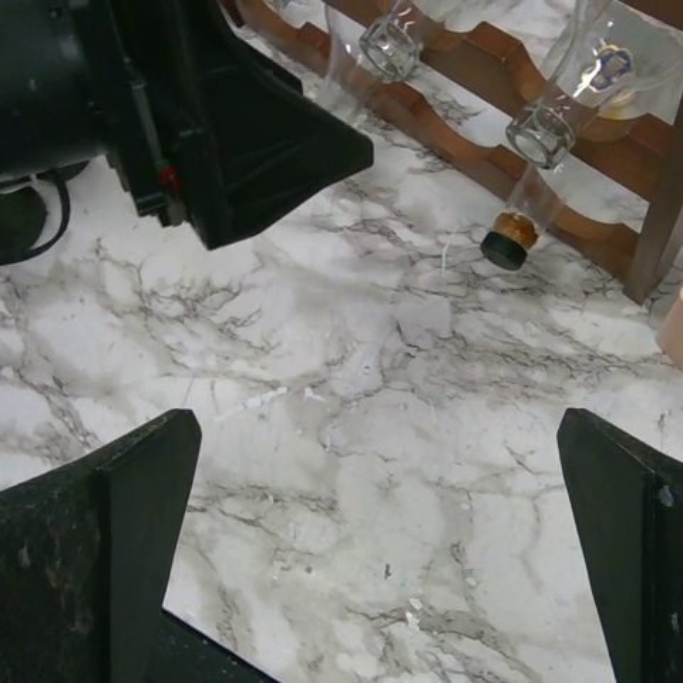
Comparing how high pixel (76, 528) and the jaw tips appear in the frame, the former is lower.
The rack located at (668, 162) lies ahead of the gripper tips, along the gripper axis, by 13.4 cm.
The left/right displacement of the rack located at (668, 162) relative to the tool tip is 11.3 cm to the right.
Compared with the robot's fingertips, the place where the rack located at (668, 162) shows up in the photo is higher.
